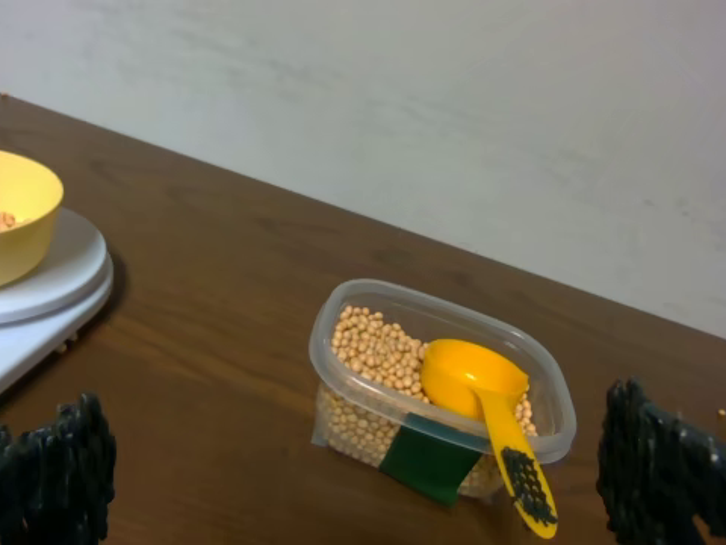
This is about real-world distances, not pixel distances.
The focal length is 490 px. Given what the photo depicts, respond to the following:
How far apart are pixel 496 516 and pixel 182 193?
1.432ft

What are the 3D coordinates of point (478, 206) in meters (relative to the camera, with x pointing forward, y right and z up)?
(0.622, 0.145, 0.083)

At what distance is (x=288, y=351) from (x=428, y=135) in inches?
13.27

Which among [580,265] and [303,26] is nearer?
[303,26]

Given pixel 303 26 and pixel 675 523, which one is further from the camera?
pixel 303 26

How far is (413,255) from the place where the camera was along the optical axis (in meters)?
0.564

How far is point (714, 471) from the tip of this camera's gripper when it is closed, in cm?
5.8

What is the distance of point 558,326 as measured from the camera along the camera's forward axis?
1.803 ft

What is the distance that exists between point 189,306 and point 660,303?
0.612 m

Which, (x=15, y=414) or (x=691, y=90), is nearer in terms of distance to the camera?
(x=15, y=414)

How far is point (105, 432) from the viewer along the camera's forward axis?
9.4 cm

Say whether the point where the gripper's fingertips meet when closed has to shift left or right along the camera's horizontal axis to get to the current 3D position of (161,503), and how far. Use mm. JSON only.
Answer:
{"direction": "left", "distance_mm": 99}

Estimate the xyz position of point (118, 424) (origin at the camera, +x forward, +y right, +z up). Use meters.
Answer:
(0.275, -0.139, -0.087)

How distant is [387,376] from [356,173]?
1.207ft

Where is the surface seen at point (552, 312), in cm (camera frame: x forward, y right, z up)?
(57.5, 22.0, -4.6)

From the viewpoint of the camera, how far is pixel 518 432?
0.254 meters

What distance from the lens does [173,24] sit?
1.794 feet

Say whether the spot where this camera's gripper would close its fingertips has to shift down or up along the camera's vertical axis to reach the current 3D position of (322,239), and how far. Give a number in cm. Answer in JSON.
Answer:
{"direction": "up", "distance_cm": 7.0}

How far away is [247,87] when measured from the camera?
572mm

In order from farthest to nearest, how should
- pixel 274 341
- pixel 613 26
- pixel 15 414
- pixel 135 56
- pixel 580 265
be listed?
pixel 580 265 → pixel 135 56 → pixel 613 26 → pixel 274 341 → pixel 15 414

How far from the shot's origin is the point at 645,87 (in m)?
0.547

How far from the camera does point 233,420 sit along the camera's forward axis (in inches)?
11.83

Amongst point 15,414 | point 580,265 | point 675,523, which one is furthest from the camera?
point 580,265

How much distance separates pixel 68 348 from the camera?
1.013ft

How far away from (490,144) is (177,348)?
0.425 metres

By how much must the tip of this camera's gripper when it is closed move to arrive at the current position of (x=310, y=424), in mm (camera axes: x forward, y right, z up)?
(219, -30, -63)

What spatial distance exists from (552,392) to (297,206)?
14.72 inches
